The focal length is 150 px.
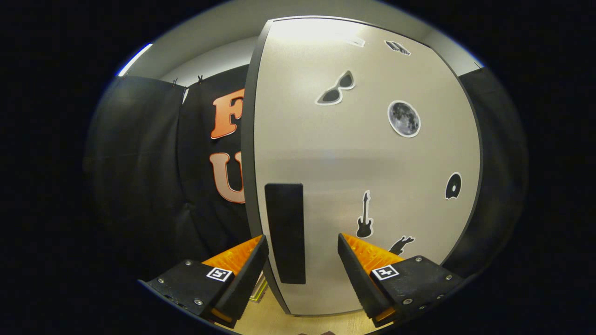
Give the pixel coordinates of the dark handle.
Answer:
(285, 232)

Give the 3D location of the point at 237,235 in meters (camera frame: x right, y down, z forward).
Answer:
(-0.367, 0.403, 0.742)

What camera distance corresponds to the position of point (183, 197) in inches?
26.45

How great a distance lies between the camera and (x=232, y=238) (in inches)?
29.61

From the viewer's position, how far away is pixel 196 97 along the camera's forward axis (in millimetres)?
680

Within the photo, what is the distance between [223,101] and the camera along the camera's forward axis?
66.1 cm

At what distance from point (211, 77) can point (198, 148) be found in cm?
57.5

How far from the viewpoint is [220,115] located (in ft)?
2.187

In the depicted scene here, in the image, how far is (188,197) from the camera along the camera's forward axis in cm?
69.1

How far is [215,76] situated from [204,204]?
936mm

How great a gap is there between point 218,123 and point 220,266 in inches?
31.38

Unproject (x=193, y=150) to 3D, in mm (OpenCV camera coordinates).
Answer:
(-620, -151, 694)

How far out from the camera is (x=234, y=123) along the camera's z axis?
65.9 centimetres

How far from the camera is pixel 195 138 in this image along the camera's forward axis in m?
0.689

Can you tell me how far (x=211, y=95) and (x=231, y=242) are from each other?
1.017 metres
